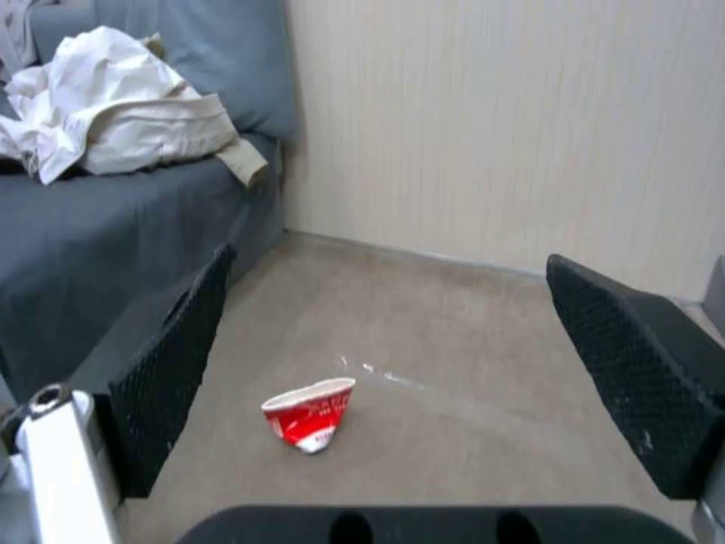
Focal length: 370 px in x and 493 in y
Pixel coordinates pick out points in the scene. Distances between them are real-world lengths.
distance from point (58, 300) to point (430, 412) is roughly 641mm
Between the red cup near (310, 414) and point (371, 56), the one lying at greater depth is point (371, 56).
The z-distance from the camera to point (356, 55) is 992mm.
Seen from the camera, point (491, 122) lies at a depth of 933mm.
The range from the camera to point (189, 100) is 819mm.
